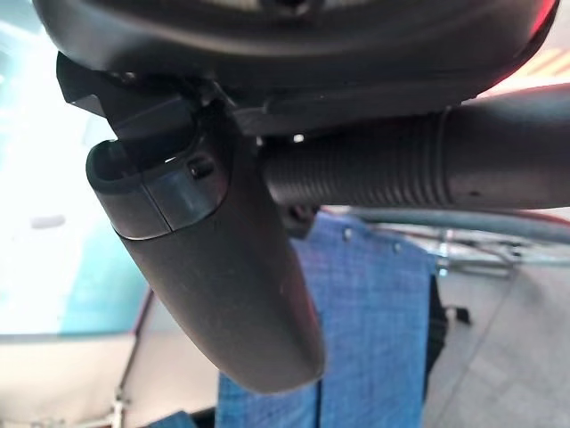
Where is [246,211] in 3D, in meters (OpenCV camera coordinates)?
(-0.009, -0.003, 0.063)

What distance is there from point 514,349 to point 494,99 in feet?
2.619

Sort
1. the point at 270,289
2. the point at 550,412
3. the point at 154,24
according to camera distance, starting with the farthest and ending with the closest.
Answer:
1. the point at 550,412
2. the point at 270,289
3. the point at 154,24

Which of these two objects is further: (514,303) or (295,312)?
(514,303)

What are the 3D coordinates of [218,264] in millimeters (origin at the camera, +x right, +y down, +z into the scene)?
(-16, 10, 65)

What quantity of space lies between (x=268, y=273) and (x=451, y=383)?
85.8 cm

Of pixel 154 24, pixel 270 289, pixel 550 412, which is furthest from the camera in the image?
pixel 550 412

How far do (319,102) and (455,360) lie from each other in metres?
0.867

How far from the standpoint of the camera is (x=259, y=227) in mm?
66

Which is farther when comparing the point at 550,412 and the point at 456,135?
the point at 550,412

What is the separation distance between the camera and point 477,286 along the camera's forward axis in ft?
2.322

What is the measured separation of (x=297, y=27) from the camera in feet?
0.138

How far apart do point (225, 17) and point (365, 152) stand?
0.238 ft

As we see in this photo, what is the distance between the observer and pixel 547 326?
59.9cm

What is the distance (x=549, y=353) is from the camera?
58.4 centimetres

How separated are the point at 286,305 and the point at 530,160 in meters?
0.084

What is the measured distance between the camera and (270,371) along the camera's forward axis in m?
0.095

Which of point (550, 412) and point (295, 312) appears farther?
point (550, 412)

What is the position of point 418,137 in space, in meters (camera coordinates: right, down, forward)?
(0.046, -0.029, 0.091)

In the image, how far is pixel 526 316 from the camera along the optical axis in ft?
2.061

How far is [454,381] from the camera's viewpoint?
2.250 ft

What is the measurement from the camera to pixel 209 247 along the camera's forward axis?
0.062 m

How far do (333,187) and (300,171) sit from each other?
1.6 centimetres
